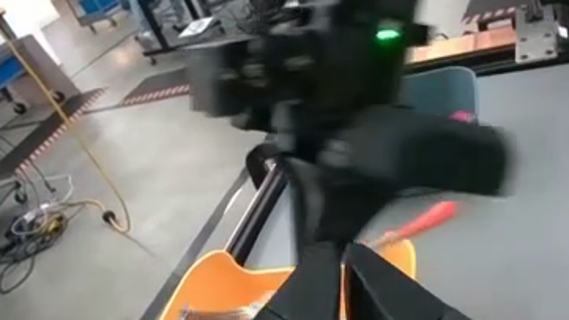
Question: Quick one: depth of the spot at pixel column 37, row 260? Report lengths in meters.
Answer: Close to 2.660 meters.

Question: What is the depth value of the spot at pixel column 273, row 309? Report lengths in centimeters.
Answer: The camera is 7.4 centimeters from the spot at pixel column 273, row 309.

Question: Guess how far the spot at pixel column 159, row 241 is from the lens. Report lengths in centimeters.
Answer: Depth: 236.3 centimeters.

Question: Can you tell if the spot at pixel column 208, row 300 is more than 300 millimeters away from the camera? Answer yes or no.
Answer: Yes

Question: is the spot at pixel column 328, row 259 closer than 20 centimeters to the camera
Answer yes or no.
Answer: Yes

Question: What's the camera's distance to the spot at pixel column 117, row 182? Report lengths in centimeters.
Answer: About 309.4 centimeters from the camera.

